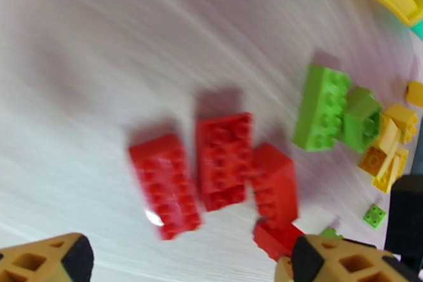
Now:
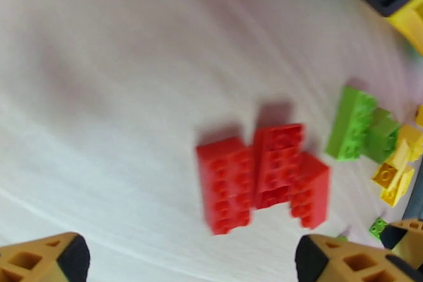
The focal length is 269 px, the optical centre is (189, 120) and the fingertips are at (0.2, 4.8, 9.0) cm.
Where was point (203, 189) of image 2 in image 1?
[143, 193]
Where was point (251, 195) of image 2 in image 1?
[195, 197]
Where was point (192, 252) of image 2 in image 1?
[150, 256]
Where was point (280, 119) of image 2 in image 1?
[227, 110]
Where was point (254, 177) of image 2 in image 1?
[196, 177]
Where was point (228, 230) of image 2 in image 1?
[174, 236]
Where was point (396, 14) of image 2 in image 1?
out of view
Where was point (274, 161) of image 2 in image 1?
[217, 158]
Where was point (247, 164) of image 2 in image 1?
[182, 164]
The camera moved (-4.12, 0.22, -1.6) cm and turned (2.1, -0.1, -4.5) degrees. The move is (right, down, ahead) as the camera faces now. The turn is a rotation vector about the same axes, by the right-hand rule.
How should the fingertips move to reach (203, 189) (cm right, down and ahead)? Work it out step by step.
Same point in image 1: (143, 193)
Lens distortion: small
Corrected for the turn = (143, 193) rotated by (-2.1, 0.1, 4.5) degrees = (137, 200)
Shift in x = 137 - 203 = -66 px
Pixels from centre = 137 - 189 = -52 px
Depth = (focal length · move right - pixels from centre · move ahead) / shift = (269 · (-4.12) - (-52) · (-1.6)) / (-66) = (-1108.28 - 83.2) / (-66) = -1191.48 / (-66) = 18.1 cm
Right of the camera ≈ 1.0 cm
Down from the camera ≈ 4.8 cm
From the fingertips = (right, down, depth) - fingertips = (1.0, 4.8, 18.1) - (0.2, 4.8, 9.0) = (0.8, 0.0, 9.1) cm
Would the fingertips close on that exact spot? no
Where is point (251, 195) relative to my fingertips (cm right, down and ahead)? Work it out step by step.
Same point in image 1: (195, 197)
Lens distortion: small
Corrected for the turn = (195, 197) rotated by (-2.1, 0.1, 4.5) degrees = (189, 208)
Shift in x = 189 - 251 = -62 px
Pixels from centre = 189 - 189 = 0 px
Depth = (focal length · move right - pixels from centre · move ahead) / shift = (269 · (-4.12) - 0 · (-1.6)) / (-62) = (-1108.28 - 0) / (-62) = -1108.28 / (-62) = 17.9 cm
Right of the camera ≈ 4.4 cm
Down from the camera ≈ 5.3 cm
From the fingertips = (right, down, depth) - fingertips = (4.4, 5.3, 17.9) - (0.2, 4.8, 9.0) = (4.2, 0.5, 8.9) cm
Would the fingertips close on that exact spot? no
